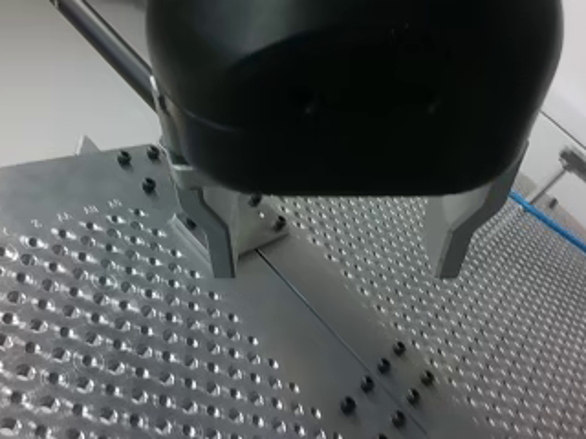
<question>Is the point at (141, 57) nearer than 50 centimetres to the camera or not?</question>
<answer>No</answer>
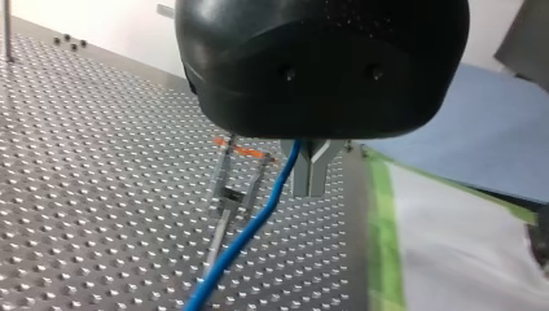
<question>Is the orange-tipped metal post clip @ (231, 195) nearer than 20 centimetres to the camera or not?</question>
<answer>No</answer>
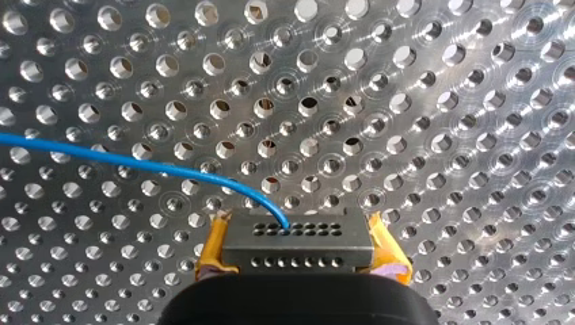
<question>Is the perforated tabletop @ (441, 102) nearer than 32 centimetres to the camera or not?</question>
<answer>Yes</answer>
